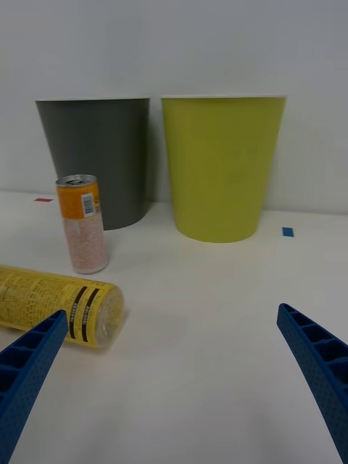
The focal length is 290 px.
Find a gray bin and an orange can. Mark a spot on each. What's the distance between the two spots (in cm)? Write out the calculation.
Gray bin: pixel (112, 142), depth ≈ 46.6 cm
Orange can: pixel (80, 204), depth ≈ 36.3 cm
Difference across the image ≈ 11.4 cm
Depth difference = 46.6 − 36.3 = 10.3 cm
Straight-line distance = √(difference across the image² + depth difference²) = √(11.4² + 10.3²) = 15.4 cm
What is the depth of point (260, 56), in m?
0.502
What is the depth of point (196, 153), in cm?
42.1
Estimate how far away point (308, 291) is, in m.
0.368
